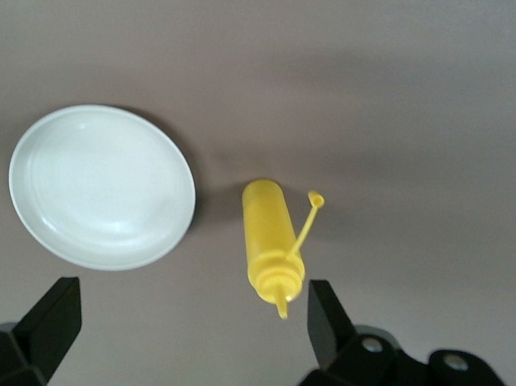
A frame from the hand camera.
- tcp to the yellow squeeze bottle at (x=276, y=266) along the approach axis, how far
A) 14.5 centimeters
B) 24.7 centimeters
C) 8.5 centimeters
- A) 14.5 centimeters
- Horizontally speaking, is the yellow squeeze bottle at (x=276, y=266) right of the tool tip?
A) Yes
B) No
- A) Yes
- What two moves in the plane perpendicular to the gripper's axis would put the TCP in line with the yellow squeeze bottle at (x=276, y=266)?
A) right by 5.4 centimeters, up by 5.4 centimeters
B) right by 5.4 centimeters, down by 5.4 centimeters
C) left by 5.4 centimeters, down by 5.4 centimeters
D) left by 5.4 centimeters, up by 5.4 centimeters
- B) right by 5.4 centimeters, down by 5.4 centimeters
